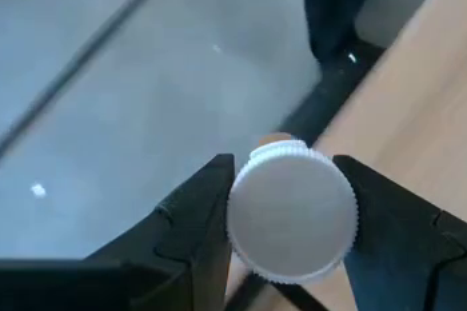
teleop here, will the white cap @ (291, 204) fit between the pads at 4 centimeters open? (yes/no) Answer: Yes.
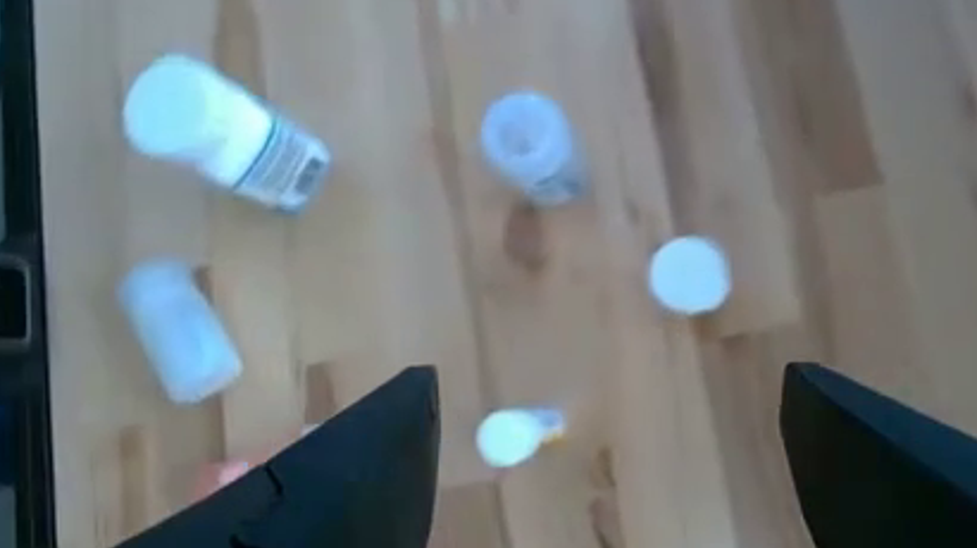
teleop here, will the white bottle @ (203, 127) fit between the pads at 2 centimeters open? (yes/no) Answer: No.
